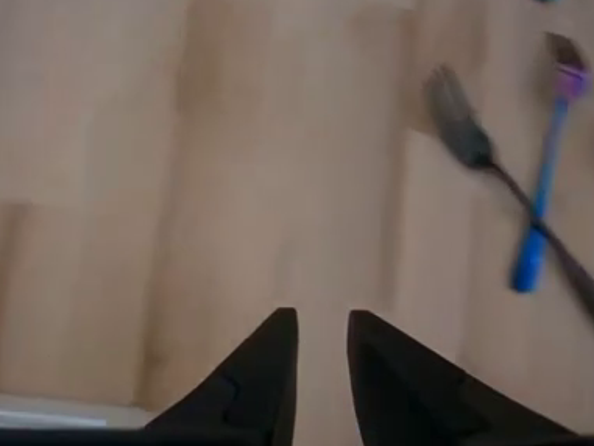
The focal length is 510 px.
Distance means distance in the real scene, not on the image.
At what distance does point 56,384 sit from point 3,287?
2.26 inches

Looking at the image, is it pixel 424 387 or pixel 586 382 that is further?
pixel 586 382

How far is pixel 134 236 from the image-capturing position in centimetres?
27.4

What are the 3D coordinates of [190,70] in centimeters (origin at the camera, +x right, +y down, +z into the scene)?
(-6.1, -8.7, 29.3)

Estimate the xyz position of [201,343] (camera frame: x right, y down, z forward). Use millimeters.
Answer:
(-52, 66, 273)

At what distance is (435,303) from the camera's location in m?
0.30

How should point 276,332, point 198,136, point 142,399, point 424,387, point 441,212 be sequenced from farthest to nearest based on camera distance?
point 441,212
point 198,136
point 142,399
point 276,332
point 424,387

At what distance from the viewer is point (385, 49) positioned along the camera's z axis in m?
0.32

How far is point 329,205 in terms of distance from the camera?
30.0 cm

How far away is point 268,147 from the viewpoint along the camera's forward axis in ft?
0.97

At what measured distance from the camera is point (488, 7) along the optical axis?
34.2 cm

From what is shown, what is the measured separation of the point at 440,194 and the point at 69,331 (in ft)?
0.75

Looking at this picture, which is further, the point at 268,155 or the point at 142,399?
the point at 268,155

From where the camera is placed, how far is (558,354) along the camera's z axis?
1.044 feet

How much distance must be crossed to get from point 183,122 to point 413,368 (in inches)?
9.50

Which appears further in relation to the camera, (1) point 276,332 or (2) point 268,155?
(2) point 268,155

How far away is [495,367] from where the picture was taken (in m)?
0.31

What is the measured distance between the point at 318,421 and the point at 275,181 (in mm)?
139

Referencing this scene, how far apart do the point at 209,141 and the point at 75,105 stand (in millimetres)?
75

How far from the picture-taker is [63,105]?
275 millimetres

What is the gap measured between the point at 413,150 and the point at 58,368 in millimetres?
238

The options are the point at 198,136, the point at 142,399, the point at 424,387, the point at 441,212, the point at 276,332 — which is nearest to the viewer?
the point at 424,387

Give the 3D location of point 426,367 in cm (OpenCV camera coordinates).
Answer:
(2.0, 2.2, 7.7)
